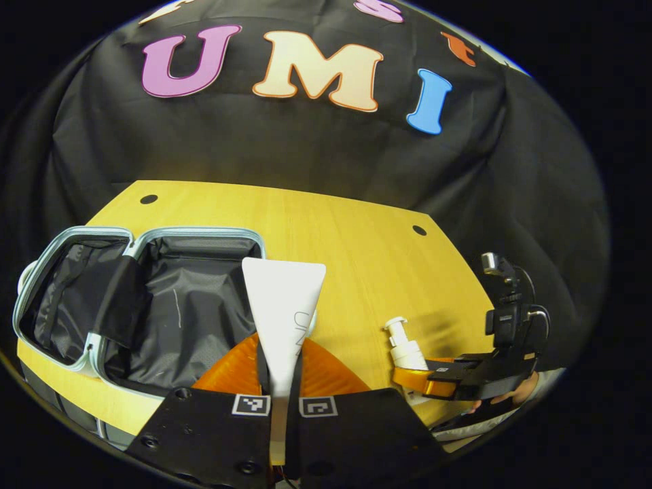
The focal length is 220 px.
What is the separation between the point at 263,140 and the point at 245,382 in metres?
0.658

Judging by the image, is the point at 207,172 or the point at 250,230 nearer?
the point at 250,230

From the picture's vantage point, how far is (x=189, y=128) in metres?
0.462

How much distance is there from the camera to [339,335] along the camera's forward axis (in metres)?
0.329

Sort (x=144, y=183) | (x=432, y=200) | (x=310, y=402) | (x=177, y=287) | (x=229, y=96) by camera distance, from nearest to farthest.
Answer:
1. (x=310, y=402)
2. (x=177, y=287)
3. (x=229, y=96)
4. (x=144, y=183)
5. (x=432, y=200)

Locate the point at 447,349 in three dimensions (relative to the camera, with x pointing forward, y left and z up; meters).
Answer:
(0.345, -0.261, -0.234)

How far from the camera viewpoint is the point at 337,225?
59.6 centimetres

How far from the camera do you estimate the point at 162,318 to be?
242mm

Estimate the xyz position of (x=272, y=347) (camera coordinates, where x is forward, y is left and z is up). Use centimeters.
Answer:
(10.9, 2.8, -6.7)

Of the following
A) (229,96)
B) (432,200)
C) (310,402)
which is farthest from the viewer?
(432,200)

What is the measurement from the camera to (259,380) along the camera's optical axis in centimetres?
7.8

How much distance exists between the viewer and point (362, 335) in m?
0.339

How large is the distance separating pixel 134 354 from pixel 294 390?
0.285 metres

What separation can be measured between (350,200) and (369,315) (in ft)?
1.620

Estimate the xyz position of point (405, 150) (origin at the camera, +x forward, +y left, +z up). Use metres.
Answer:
(0.653, -0.289, 0.361)

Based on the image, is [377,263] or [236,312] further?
[377,263]

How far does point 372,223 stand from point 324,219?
0.154m

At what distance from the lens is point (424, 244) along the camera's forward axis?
646 mm

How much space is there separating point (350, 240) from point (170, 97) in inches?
27.56

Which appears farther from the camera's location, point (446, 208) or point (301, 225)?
point (446, 208)

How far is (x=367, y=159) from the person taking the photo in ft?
2.188

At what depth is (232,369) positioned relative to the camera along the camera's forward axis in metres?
0.082

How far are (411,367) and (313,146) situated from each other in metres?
0.664
